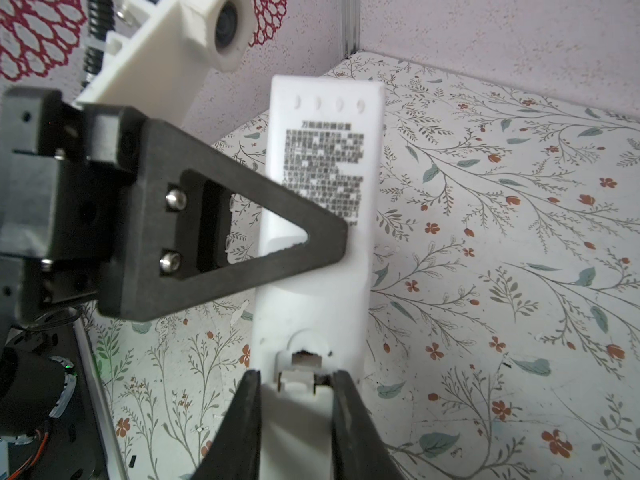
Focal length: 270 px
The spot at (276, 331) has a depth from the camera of four inches.
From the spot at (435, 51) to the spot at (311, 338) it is twenty-six inches.
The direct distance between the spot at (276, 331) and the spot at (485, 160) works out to sixteen inches.
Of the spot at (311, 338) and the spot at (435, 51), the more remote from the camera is the spot at (435, 51).
